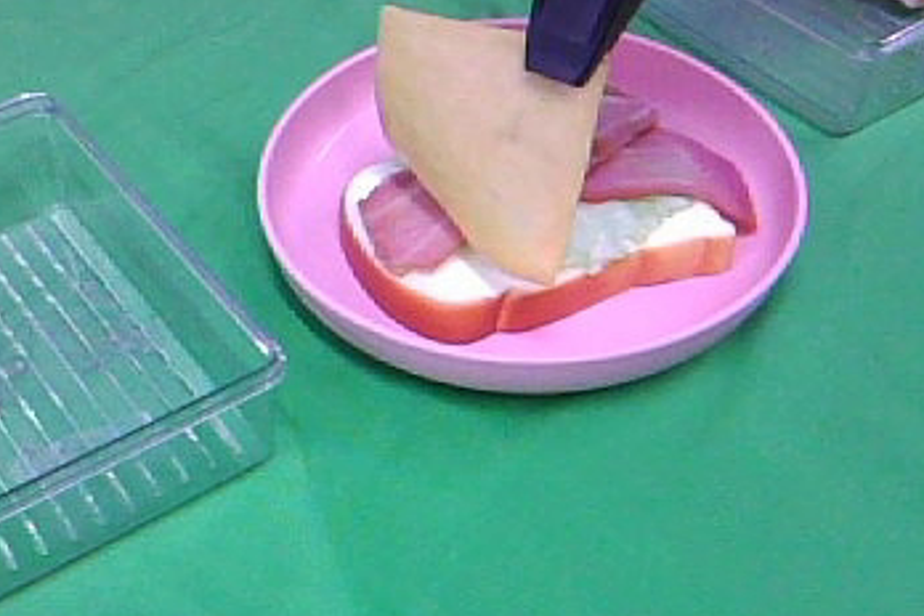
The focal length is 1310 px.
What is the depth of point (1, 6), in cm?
67.2
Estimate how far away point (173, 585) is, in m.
0.434
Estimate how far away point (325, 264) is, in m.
0.520
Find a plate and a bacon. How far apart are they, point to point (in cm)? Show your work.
Plate: at (643, 330), depth: about 49.4 cm
Bacon: at (667, 163), depth: about 51.6 cm
Offset across the image: about 6.9 cm
Depth offset = 51.6 - 49.4 = 2.2 cm
Straight-line distance = sqrt(offset across the image^2 + depth offset^2) = sqrt(6.9^2 + 2.2^2) = 7.2 cm
